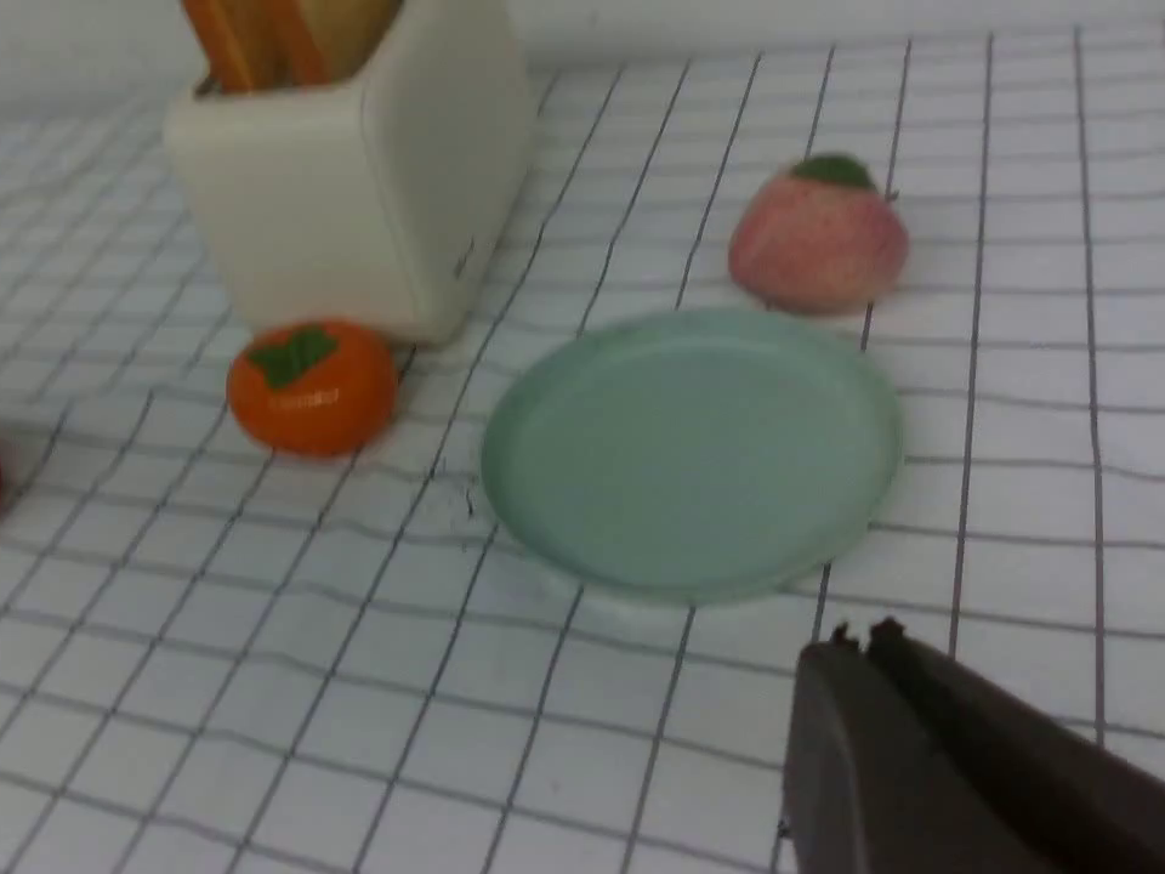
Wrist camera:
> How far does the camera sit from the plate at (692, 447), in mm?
Around 513 millimeters.
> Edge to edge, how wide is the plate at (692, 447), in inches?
It measures about 7.3 inches.
